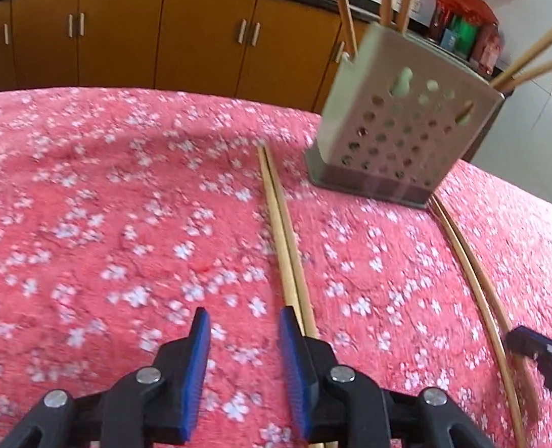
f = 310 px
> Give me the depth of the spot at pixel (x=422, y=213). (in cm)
28 cm.
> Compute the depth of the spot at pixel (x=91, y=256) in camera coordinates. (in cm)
15 cm.
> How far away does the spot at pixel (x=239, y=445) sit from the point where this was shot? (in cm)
11 cm.
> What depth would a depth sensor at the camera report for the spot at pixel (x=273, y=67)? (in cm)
126 cm.
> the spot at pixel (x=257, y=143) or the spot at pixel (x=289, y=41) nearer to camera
The spot at pixel (x=257, y=143).
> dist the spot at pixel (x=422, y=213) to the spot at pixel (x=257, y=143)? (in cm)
17 cm.
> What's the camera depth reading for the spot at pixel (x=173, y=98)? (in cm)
30 cm.
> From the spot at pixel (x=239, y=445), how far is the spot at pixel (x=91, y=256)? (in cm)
13 cm.
